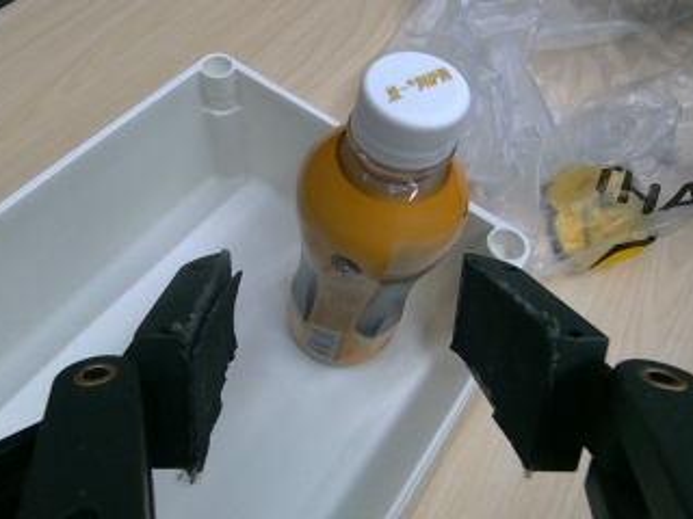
range to the point at <234, 500> (mm): 222
Euclidean distance the point at <137, 31> to the bag at <605, 120> (mm): 348
depth reading for the bag at <605, 120> (mm): 292
distance from the point at <234, 500> to the point at <3, 457> (mm): 187
the point at <598, 368> ↔ the point at <514, 137> distance (mm): 222
the point at <137, 31> depth value (mm): 368
measured depth of the point at <3, 457> (mm): 59
